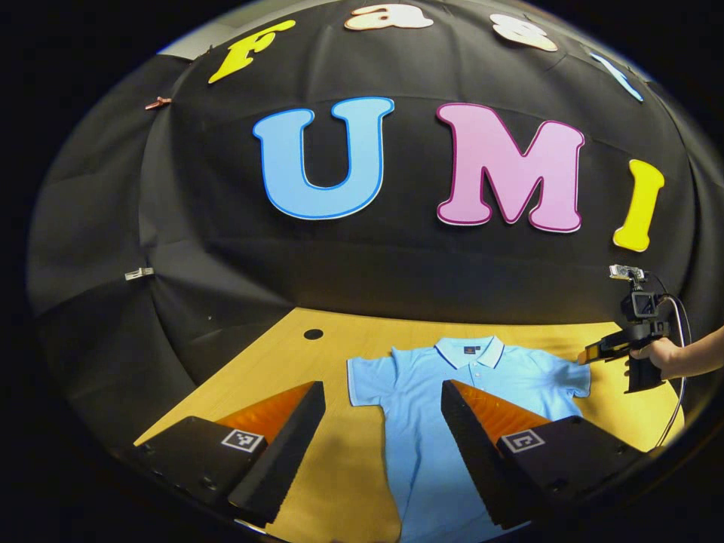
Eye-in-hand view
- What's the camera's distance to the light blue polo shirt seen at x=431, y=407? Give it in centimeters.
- 34 centimeters
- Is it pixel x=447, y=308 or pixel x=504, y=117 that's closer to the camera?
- pixel x=504, y=117
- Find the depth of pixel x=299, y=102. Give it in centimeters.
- 42 centimeters
